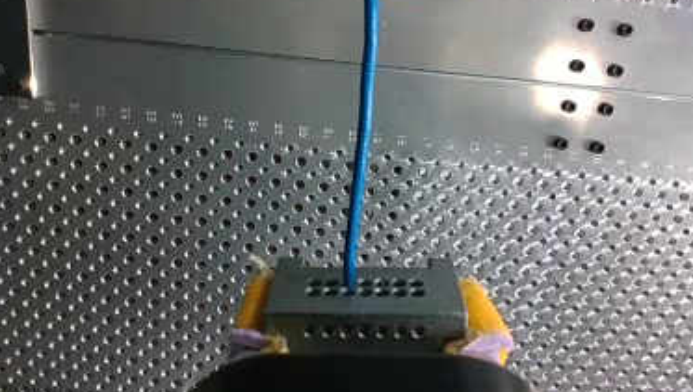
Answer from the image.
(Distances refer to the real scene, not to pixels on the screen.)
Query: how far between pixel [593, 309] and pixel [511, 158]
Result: around 16.1 cm
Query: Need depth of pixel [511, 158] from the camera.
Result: around 45.4 cm
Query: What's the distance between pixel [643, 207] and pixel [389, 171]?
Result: around 21.6 cm
